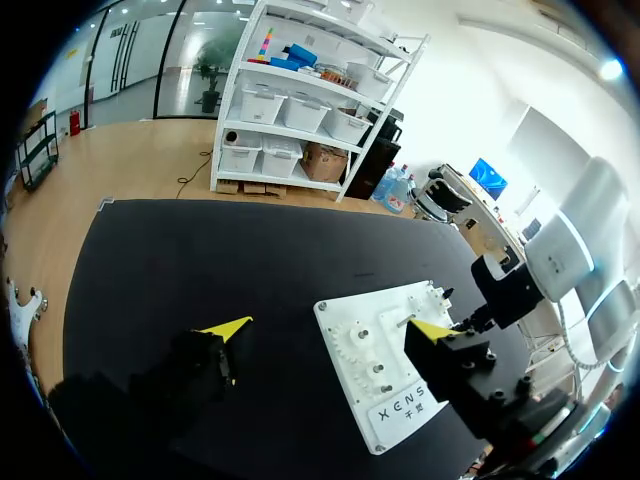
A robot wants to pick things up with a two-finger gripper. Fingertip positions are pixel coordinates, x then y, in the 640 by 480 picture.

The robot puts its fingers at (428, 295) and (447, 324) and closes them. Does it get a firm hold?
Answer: No

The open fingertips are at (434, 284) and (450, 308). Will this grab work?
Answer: Yes

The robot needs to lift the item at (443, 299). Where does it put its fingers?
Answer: [[433, 283], [451, 310]]

